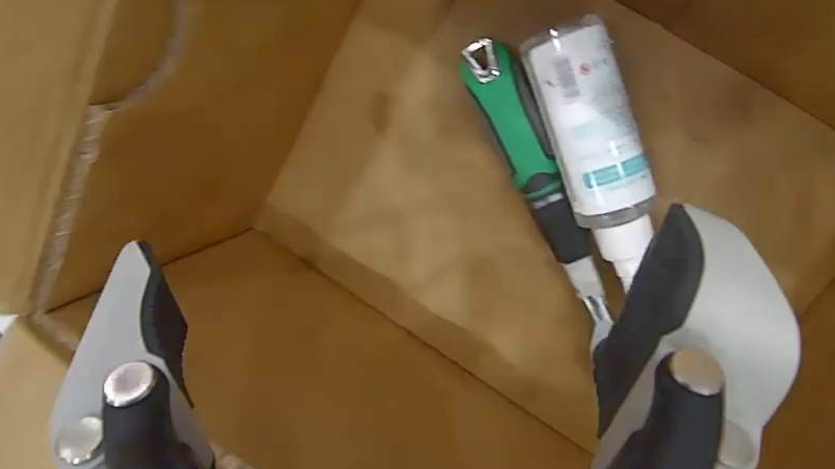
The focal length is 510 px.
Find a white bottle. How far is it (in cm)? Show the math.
Location: (568, 62)
Opposite edges: (560, 166), (640, 140)
Span in the image = sqrt((640 - 560)^2 + (166 - 140)^2) = 84 px
True span: about 3.9 cm
Depth = focal length * true span / span in the image = 510 * 3.9 / 84 = 23.7 cm
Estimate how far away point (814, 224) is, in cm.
25.3
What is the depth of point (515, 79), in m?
0.25
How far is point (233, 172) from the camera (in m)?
0.28
